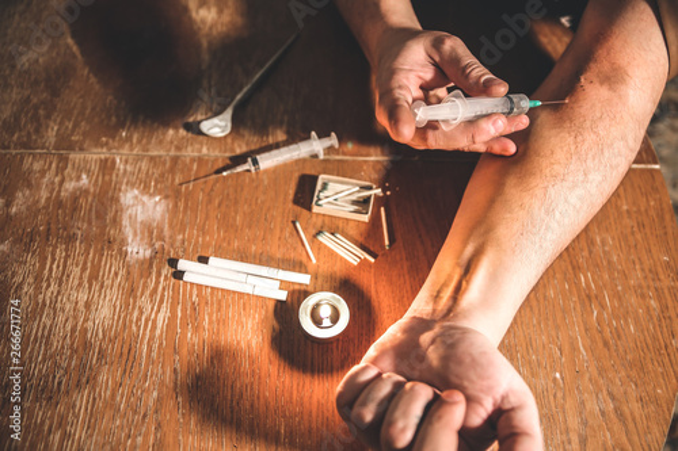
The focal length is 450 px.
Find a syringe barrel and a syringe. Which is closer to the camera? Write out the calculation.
Syringe barrel: pixel (469, 109), depth ≈ 30.5 cm
Syringe: pixel (280, 156), depth ≈ 34.9 cm
Comparison: 30.5 < 34.9
Closer: syringe barrel
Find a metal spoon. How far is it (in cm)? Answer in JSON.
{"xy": [227, 115], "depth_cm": 36.3}
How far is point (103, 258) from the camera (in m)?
0.317
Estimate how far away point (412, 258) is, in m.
0.321
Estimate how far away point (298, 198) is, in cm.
34.0
